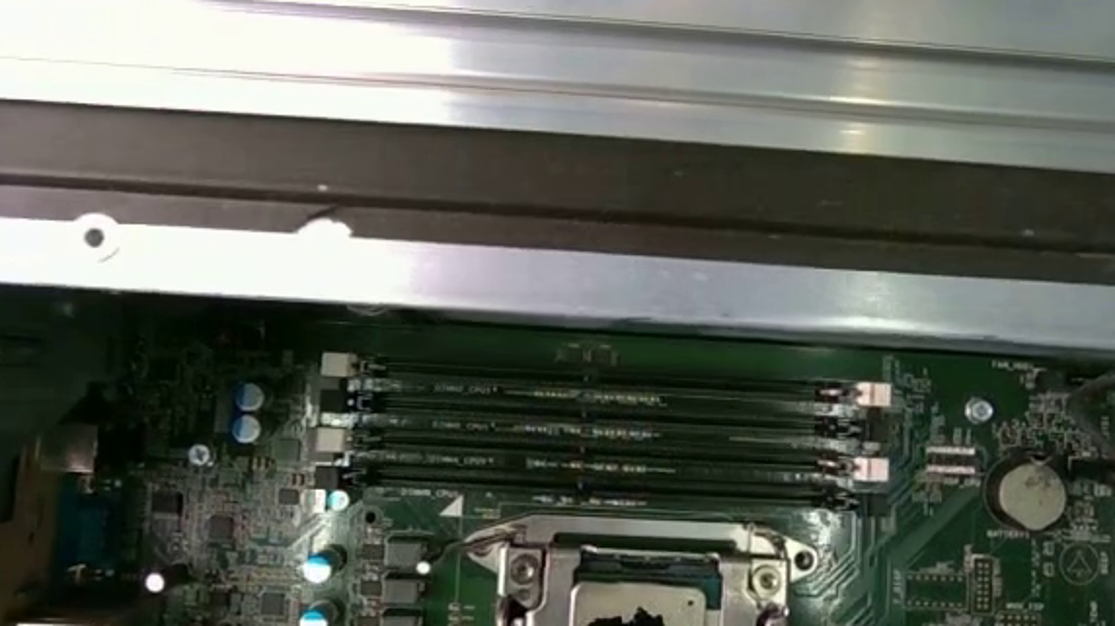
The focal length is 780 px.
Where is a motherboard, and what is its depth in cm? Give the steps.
Pixel: (390, 517)
Opposite edges: (63, 546), (1113, 543)
Span in pixels = sqrt((1113 - 63)^2 + (546 - 543)^2) = 1050 px
True span ≈ 30.3 cm
Distance from the camera = focal length * true span / span in pixels = 780 * 30.3 / 1050 = 22.5 cm
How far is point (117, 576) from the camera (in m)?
0.217
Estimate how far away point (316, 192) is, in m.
0.078
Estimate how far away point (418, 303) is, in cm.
7.8
